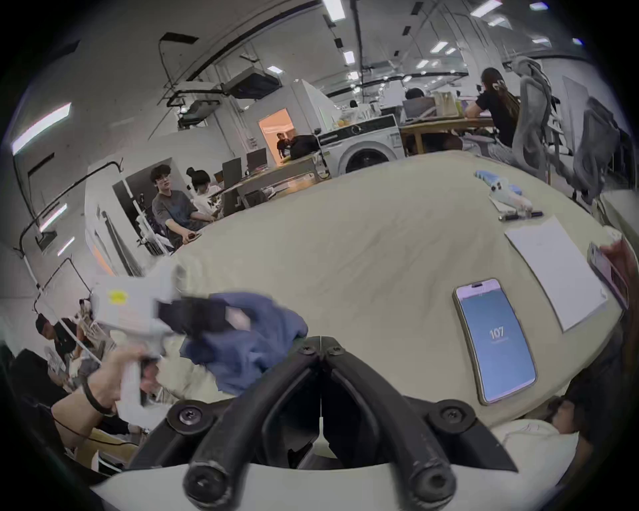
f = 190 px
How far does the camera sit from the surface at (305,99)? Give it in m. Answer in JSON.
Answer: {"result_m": 4.667}
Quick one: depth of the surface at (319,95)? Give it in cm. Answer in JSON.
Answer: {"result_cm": 538.9}
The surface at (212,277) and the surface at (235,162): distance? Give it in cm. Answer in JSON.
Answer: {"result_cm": 130.4}
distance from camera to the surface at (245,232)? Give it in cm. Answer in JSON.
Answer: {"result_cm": 76.6}
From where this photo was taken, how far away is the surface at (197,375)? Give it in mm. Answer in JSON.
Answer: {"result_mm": 239}
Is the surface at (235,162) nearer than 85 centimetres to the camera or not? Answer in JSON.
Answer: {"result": false}
